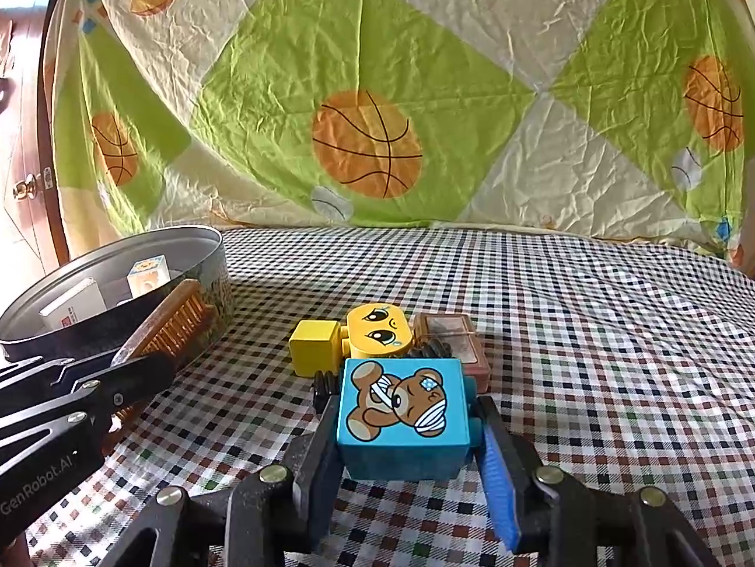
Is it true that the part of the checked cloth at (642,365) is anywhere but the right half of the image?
No
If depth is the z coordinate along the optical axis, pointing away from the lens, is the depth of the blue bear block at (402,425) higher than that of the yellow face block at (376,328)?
No
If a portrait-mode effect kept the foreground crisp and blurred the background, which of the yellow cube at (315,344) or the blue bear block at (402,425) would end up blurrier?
The yellow cube
